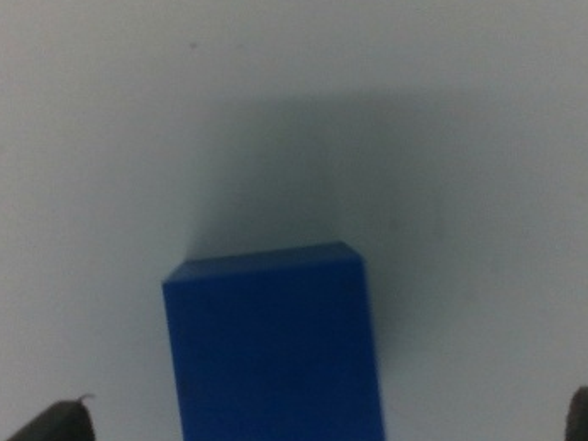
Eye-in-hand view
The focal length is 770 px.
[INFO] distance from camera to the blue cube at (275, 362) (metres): 0.18
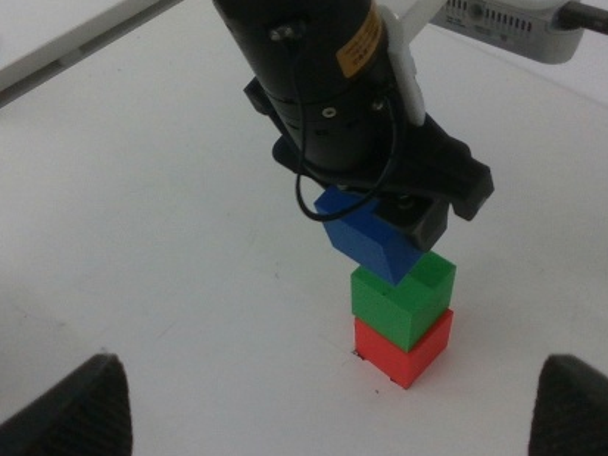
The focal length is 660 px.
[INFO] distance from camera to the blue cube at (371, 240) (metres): 0.36
